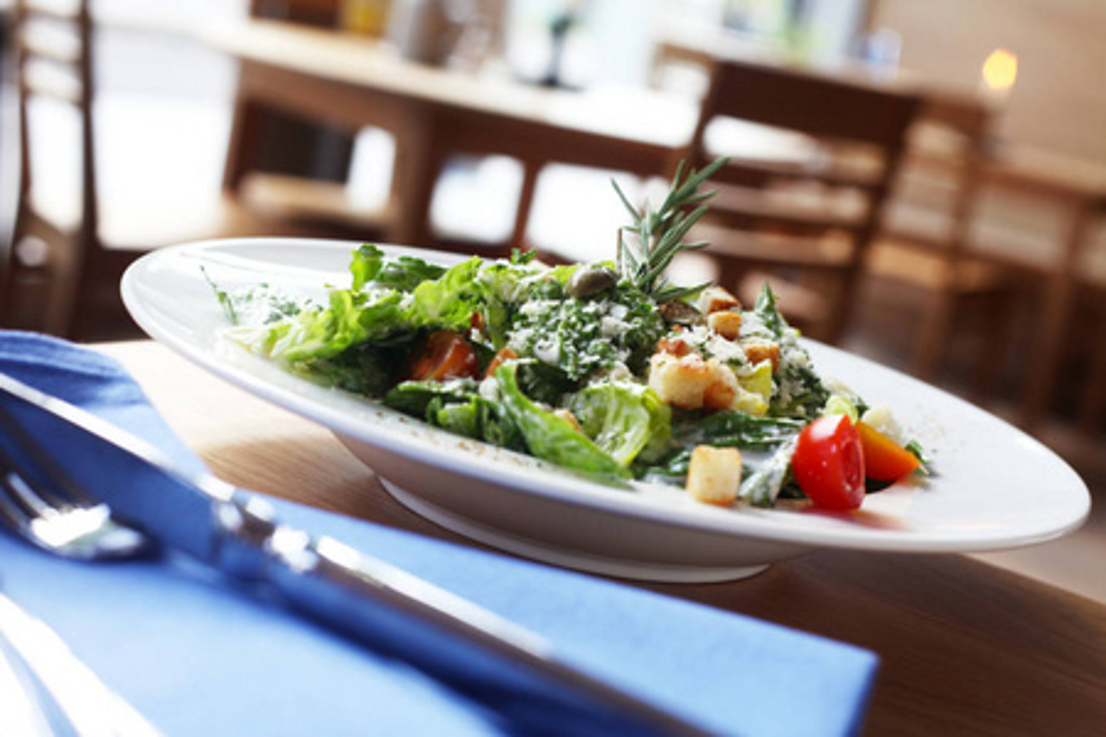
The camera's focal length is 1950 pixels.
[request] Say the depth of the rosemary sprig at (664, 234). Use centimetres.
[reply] 68.3
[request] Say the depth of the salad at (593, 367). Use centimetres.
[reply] 59.3
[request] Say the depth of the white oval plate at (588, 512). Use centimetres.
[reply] 51.6
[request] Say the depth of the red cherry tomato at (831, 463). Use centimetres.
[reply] 54.4
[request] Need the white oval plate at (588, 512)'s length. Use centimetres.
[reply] 26.8
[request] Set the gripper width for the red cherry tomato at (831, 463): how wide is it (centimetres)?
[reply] 2.5
